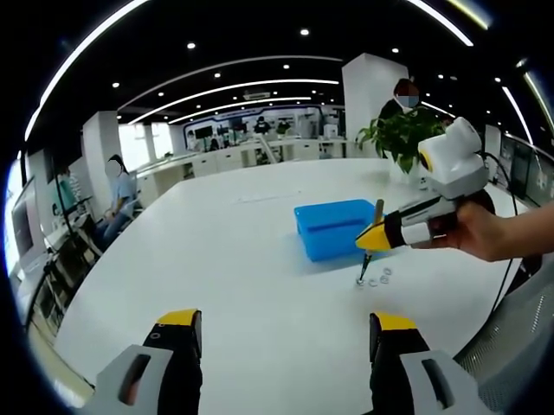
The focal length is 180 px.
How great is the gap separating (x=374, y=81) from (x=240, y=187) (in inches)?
111.18

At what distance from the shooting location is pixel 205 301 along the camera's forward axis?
24.4cm

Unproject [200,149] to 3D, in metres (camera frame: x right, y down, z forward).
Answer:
(-2.521, -2.197, 4.662)

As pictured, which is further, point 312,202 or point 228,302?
point 312,202

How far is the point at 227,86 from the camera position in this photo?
336.9 centimetres

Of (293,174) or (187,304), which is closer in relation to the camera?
(187,304)

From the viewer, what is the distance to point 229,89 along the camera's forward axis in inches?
147.74

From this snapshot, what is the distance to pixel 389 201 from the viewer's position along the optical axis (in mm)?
494

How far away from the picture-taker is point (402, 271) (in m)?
0.26

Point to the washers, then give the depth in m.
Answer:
[374,282], 0.249 m

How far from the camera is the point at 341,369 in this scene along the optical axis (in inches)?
5.66

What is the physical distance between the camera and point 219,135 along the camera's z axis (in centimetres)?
457.3

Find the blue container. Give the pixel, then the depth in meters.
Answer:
(333, 226), 0.393 meters

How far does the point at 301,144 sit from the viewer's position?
259.9 cm

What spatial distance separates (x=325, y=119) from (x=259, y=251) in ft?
15.37

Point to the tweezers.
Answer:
(366, 261)

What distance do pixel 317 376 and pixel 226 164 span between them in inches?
109.13

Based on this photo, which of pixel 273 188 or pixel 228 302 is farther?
pixel 273 188

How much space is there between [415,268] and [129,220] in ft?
7.57

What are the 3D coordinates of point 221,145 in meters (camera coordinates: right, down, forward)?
(-1.856, -2.239, 4.689)
